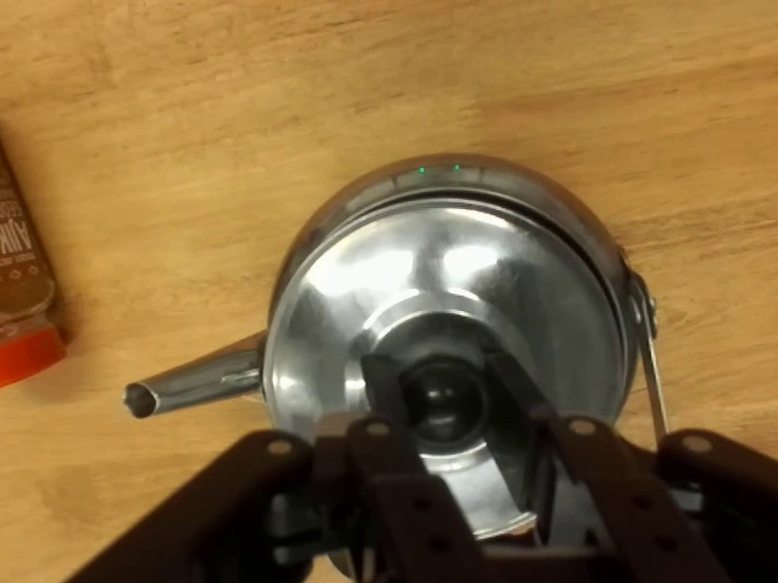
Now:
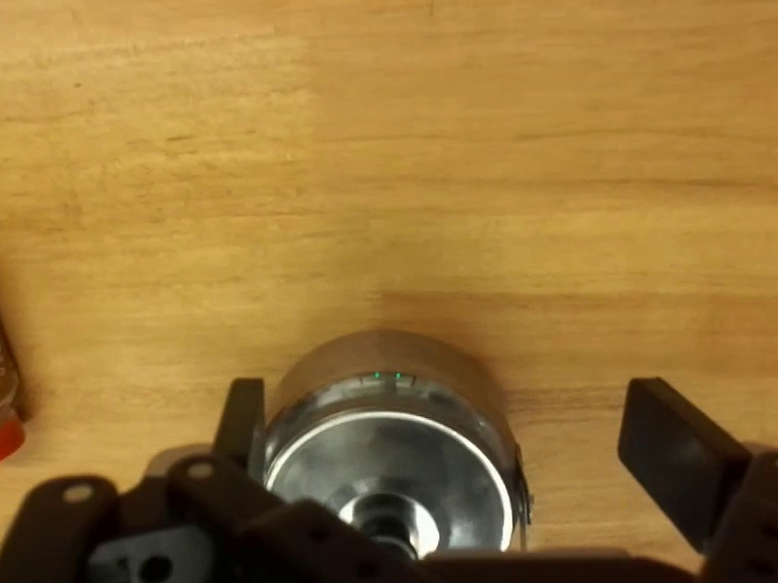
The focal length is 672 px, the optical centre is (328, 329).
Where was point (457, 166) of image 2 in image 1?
out of view
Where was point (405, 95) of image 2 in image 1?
out of view
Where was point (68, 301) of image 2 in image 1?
[104, 181]
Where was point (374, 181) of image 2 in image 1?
out of view
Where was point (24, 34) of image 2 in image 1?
out of view
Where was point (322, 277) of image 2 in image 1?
[400, 98]
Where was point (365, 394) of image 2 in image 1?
moved
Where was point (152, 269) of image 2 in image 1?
[196, 124]
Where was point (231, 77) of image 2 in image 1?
out of view
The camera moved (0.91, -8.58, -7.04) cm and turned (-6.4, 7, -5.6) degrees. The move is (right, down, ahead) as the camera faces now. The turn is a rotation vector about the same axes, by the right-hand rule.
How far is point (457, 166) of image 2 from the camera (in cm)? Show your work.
In image 1: out of view, so can't triangulate
Estimated depth: about 28.4 cm
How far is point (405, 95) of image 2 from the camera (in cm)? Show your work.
In image 1: out of view, so can't triangulate
Estimated depth: about 27.7 cm
